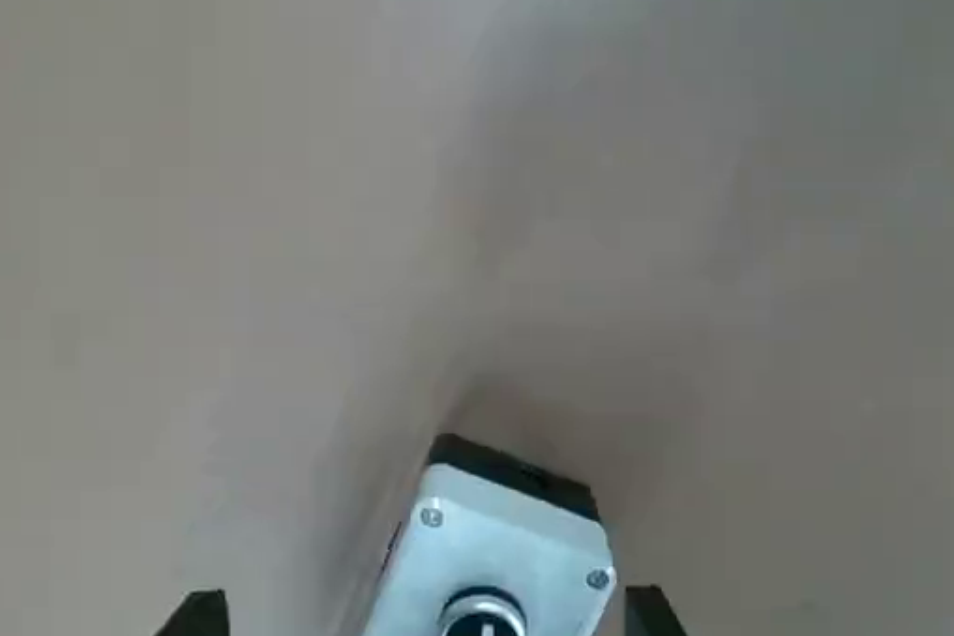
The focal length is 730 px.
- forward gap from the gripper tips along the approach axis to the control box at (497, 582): 7.4 cm
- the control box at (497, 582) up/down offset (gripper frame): down 3.1 cm
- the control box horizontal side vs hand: right
